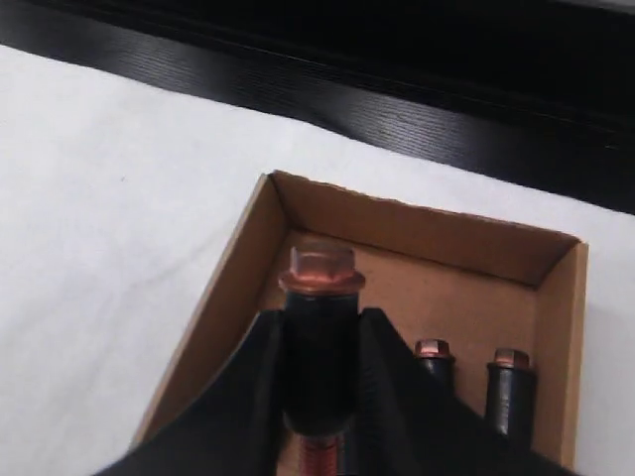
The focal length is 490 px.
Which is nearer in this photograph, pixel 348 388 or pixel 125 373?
pixel 348 388

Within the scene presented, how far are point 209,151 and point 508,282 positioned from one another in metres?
0.220

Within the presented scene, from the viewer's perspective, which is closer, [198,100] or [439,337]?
[439,337]

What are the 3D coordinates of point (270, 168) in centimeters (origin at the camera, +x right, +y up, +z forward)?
(-3.5, 3.4, 33.8)

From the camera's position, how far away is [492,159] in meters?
0.326

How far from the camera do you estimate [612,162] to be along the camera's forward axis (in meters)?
0.320

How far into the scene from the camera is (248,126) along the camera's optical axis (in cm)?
36.5

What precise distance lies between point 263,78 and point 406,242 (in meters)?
0.208

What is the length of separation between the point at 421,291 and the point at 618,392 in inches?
4.06

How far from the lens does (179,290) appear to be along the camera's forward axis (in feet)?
0.947

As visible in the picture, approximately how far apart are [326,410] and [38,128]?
0.381 meters

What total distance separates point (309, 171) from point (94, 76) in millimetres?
222

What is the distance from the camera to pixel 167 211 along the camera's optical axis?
32.2 centimetres

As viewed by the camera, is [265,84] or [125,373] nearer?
[125,373]

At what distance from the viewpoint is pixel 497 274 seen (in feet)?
0.890

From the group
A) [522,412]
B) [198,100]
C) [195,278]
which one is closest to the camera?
[522,412]

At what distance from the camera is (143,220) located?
1.047 feet

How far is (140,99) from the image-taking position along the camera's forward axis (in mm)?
394

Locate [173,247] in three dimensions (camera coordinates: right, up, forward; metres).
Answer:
(-0.093, -0.019, 0.306)

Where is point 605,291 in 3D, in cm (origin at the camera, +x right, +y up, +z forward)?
(15.2, -4.0, 26.1)

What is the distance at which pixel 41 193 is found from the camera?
1.121ft

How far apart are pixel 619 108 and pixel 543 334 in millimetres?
182

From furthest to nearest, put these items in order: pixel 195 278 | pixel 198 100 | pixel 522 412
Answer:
1. pixel 198 100
2. pixel 195 278
3. pixel 522 412
